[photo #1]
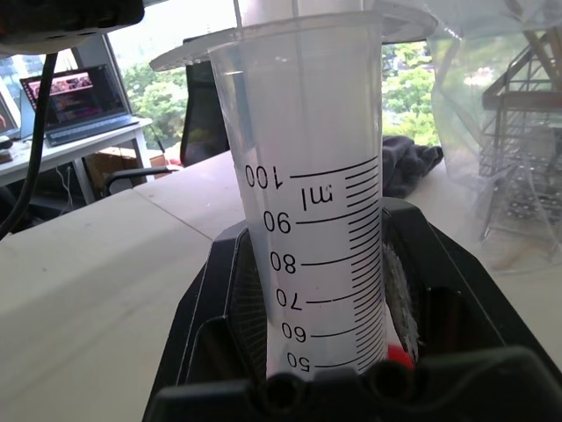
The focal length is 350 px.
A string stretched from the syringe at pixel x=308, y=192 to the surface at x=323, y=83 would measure 22 mm.
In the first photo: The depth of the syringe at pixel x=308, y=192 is 72 mm.
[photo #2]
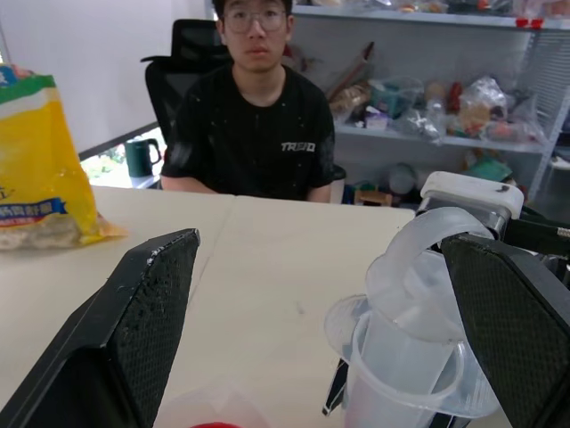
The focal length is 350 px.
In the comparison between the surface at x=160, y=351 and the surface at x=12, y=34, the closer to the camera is the surface at x=160, y=351.
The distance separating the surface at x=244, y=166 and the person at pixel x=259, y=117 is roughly 139 mm.
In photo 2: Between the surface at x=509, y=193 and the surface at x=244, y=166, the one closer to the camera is the surface at x=509, y=193.
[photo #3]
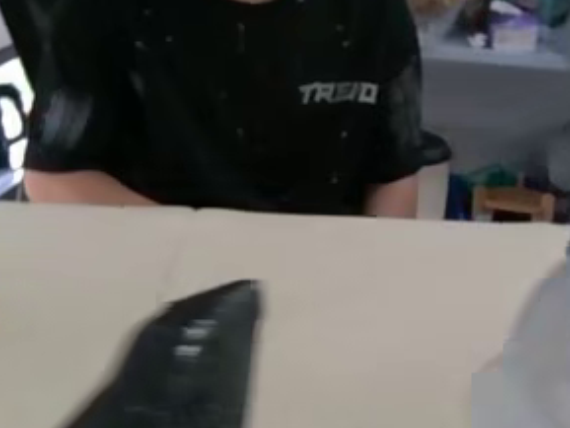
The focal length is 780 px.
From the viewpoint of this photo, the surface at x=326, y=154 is 976 mm away.
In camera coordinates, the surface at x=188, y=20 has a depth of 904 mm.
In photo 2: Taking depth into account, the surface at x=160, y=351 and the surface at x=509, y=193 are 171 mm apart.
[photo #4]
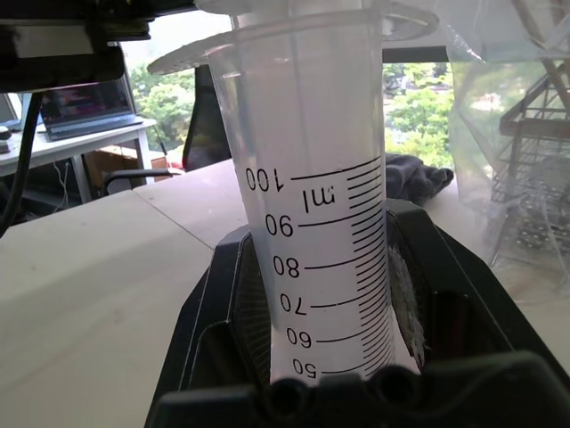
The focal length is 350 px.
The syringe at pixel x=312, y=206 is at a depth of 75 mm.
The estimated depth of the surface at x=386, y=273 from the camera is 87 mm.
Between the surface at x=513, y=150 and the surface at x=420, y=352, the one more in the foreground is the surface at x=420, y=352.
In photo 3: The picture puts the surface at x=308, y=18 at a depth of 914 mm.
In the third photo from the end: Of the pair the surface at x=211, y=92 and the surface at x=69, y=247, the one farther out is the surface at x=211, y=92.
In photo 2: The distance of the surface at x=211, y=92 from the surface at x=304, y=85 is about 246 mm.
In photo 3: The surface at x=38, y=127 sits 936 mm from the camera.
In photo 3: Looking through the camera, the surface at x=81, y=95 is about 923 mm away.
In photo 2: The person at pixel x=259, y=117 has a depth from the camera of 910 mm.
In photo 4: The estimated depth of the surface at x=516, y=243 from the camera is 272 mm.
